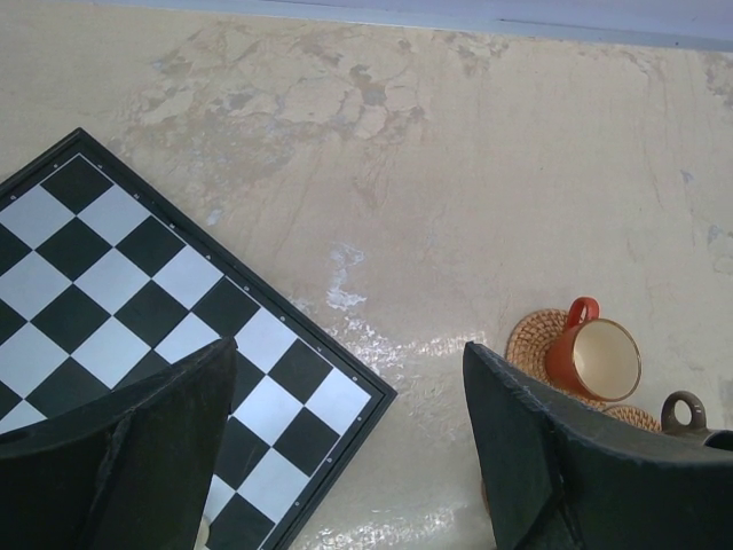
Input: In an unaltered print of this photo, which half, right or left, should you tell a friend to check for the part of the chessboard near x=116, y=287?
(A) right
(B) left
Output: B
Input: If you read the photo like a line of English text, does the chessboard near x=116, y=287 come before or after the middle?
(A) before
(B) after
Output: A
